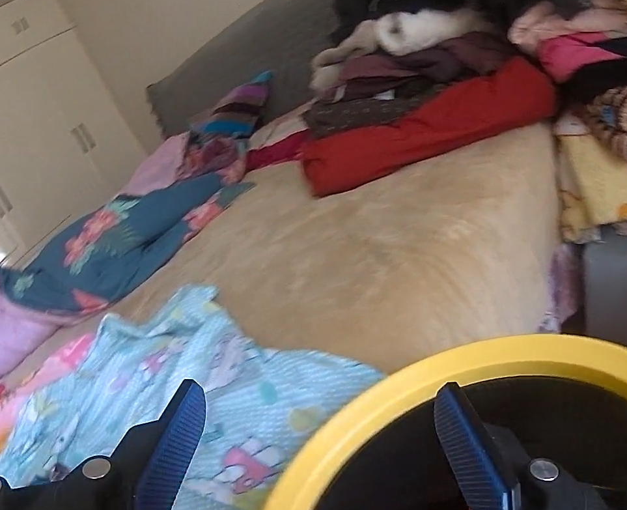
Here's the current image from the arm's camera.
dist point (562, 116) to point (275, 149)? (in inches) 36.9
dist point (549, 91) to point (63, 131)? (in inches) 120.6
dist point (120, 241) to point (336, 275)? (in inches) 28.1
